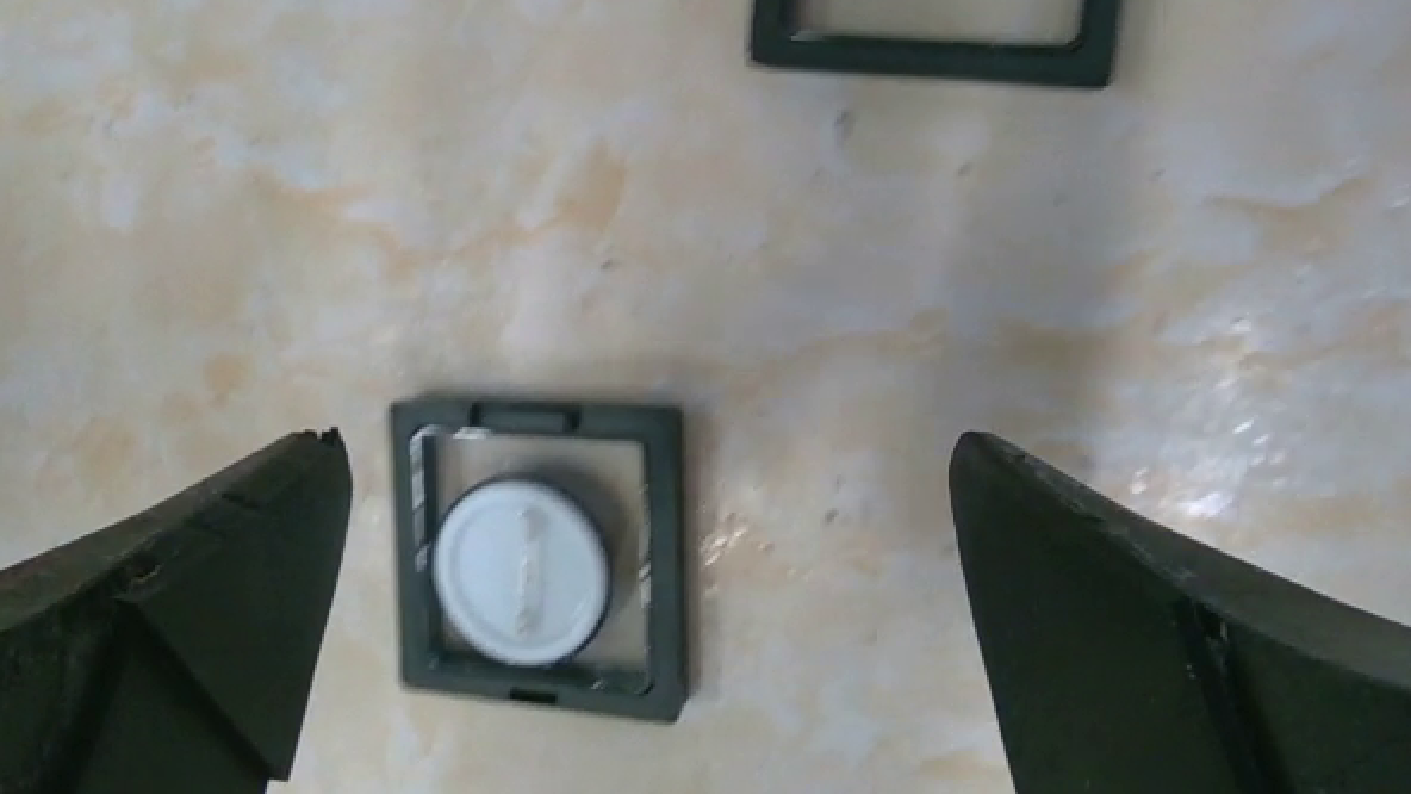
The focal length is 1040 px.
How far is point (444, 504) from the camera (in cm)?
24.7
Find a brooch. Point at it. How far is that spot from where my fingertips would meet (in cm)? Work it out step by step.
Where the fingertips would meet: at (640, 452), depth: about 14.9 cm
Brooch: at (523, 571), depth: about 22.9 cm
Ahead = object depth - fingertip depth = 22.9 - 14.9 = 8.0 cm
Right of the fingertips: about -2.8 cm
Down from the fingertips: about 3.8 cm
Total distance = sqrt(ahead^2 + right^2 + down^2) = sqrt(8.0^2 + (-2.8)^2 + 3.8^2) = 9.3 cm
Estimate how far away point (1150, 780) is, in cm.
8.7
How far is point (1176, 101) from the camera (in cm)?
19.4
